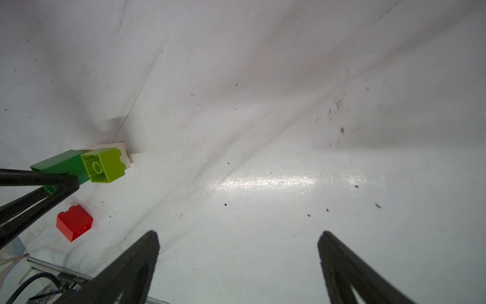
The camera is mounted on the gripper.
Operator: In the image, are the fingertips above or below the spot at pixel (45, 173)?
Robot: Below.
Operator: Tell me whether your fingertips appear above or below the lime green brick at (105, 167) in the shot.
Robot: Below.
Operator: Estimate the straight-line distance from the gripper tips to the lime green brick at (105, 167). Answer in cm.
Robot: About 17.3 cm.
